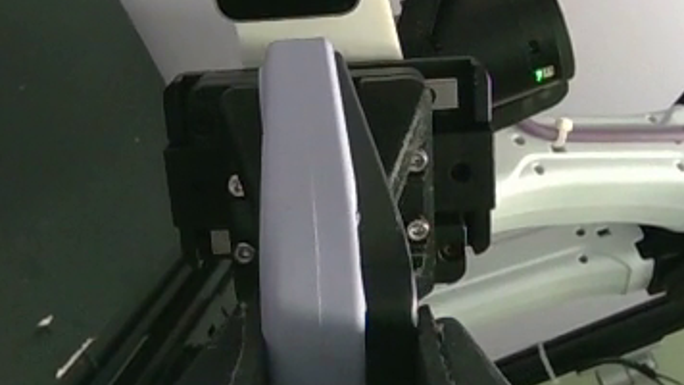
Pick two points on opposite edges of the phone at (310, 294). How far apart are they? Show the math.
True size ≈ 1.2 cm
Endpoints: (260, 295), (363, 294)
Size in pixels = √((363 - 260)² + (295 - 294)²) = 103 px
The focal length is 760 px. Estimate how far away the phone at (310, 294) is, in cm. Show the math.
Depth = focal length × true size / size in pixels = 760 × 1.2 / 103 = 8.9 cm
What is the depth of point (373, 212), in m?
0.10
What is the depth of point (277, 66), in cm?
12.0
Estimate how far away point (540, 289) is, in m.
0.49
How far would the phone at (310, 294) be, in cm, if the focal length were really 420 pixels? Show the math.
Depth = focal length × true size / size in pixels = 420 × 1.2 / 103 = 4.9 cm
